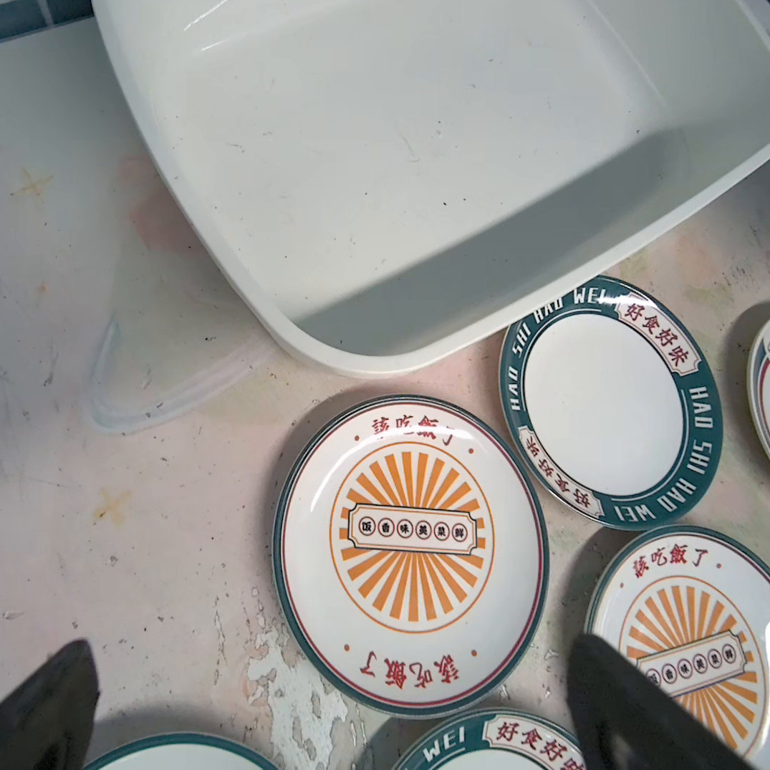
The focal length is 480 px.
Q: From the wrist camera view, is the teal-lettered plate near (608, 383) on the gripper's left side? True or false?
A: false
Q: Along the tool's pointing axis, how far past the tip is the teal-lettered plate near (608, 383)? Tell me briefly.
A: Around 26.6 centimeters to go.
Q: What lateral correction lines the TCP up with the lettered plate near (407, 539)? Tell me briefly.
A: My estimate is 4.8 centimeters to the right.
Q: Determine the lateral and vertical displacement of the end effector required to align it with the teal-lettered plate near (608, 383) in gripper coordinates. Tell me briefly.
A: It's 21.3 centimeters to the right and 9.2 centimeters down.
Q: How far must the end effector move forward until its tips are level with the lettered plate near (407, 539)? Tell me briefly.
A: 17.1 centimeters or so.
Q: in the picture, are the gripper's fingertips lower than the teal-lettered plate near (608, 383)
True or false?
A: True.
